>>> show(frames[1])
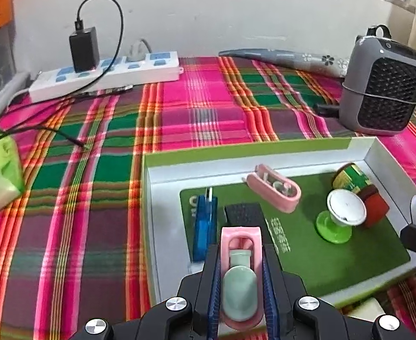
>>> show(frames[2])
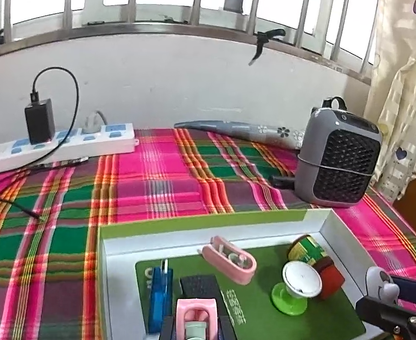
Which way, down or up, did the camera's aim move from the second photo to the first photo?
down
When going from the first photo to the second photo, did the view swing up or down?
up
